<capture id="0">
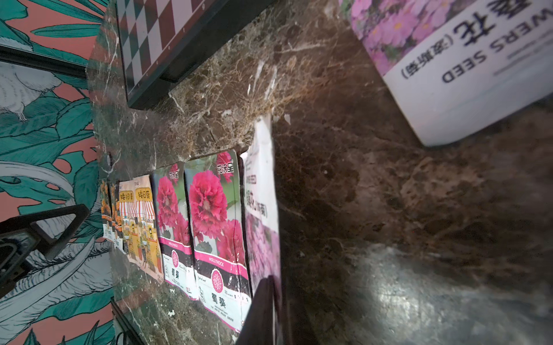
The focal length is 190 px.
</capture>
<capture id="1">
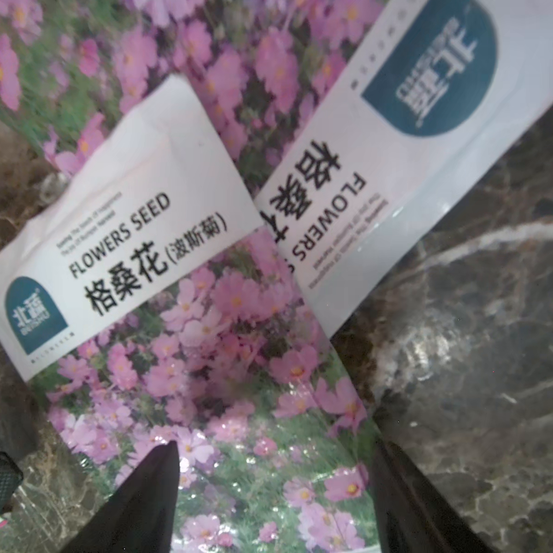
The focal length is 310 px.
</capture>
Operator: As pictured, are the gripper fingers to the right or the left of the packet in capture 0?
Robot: Right
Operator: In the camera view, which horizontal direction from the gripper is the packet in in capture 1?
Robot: Left
